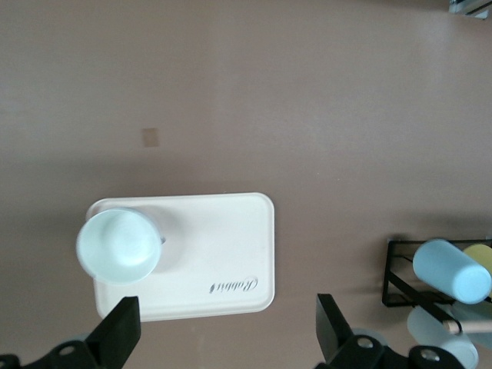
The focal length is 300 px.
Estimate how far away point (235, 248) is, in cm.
52.3
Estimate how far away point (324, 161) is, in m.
0.517
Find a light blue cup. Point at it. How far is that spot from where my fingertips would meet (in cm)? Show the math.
Where the fingertips would meet: at (229, 300), depth ≈ 16.4 cm
Light blue cup: at (451, 270), depth ≈ 42.0 cm
Forward = object depth − fingertip depth = 42.0 − 16.4 = 25.6 cm
Right of the fingertips ≈ 29.9 cm
Down from the fingertips ≈ 5.5 cm
Total distance = √(forward² + right² + down²) = √(25.6² + 29.9² + 5.5²) = 39.7 cm
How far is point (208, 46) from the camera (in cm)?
46.3
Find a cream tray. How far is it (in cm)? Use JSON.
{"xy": [223, 246], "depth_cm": 52.0}
